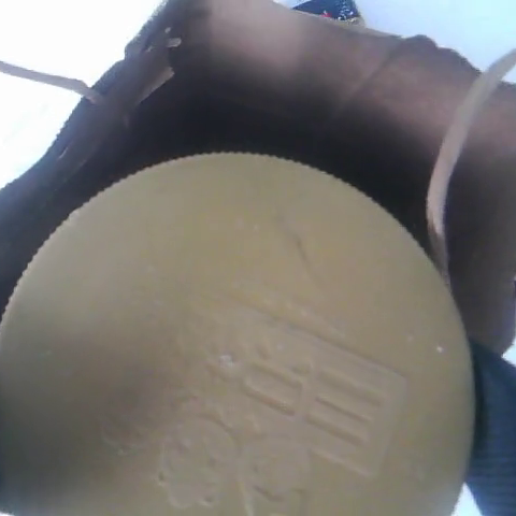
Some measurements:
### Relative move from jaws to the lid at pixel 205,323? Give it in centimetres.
0.5 centimetres left, 2.3 centimetres up and 1.7 centimetres back.

